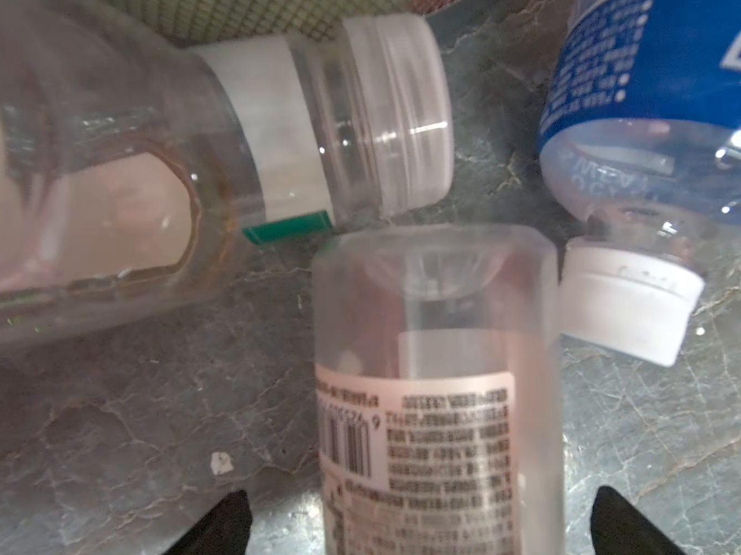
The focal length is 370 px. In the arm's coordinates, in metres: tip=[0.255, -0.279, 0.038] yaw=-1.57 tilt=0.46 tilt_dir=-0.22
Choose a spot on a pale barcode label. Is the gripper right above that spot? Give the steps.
Pale barcode label: at (425, 488)
Spot straight below the gripper: (417, 513)
Offset right in the picture ≈ -0.001 m
Offset up in the picture ≈ 0.020 m
Picture right, in the arm's axes = (cos(yaw), sin(yaw)) = (cos(-1.57), sin(-1.57)) = (0.001, -1.000)
Picture up, in the arm's axes = (-sin(yaw), cos(yaw)) = (1.000, 0.001)
Move = offset right * picture right + offset up * picture up = -0.001 * (0.001, -1.000) + 0.020 * (1.000, 0.001) = (0.020, 0.001) m
New position = tip + move = (0.255, -0.279) + (0.020, 0.001) = (0.275, -0.278) m
Length of the move = sqrt(0.020^2 + 0.001^2) = 0.02002 m
Lined up (within 0.02 m)? 0.02002 >= 0.02, so no
